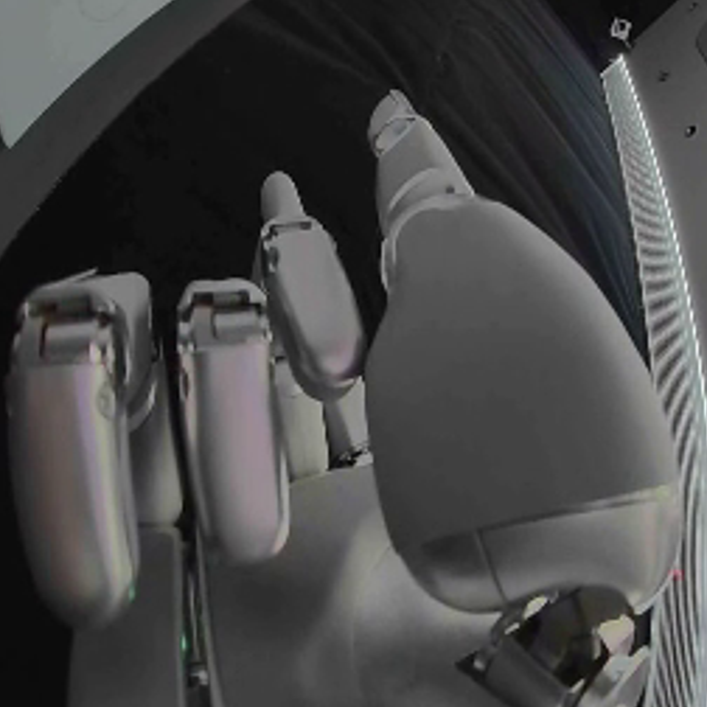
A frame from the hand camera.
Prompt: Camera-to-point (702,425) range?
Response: 1.22 metres

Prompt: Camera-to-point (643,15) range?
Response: 1.85 metres

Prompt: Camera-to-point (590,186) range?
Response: 1.52 metres

